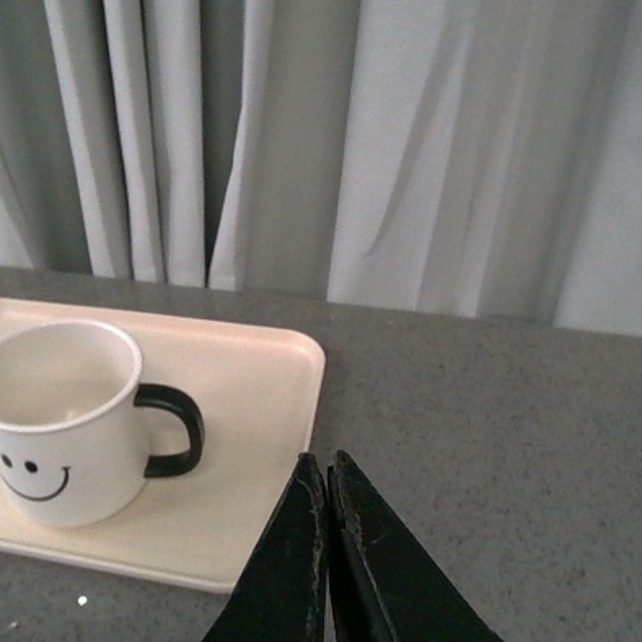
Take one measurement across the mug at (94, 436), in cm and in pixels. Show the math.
True span ≈ 11.5 cm
Edges: (33, 326), (129, 500)
Apparent span = √((129 − 33)² + (500 − 326)²) = 199 px
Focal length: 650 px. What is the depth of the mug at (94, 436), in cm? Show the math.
Distance = focal length × true span ÷ apparent span = 650 × 11.5 ÷ 199 = 37.6 cm
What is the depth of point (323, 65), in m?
0.465
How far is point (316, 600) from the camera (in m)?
0.069
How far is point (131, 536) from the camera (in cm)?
36.4
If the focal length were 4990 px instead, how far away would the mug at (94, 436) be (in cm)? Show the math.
Distance = focal length × true span ÷ apparent span = 4990 × 11.5 ÷ 199 = 288.4 cm
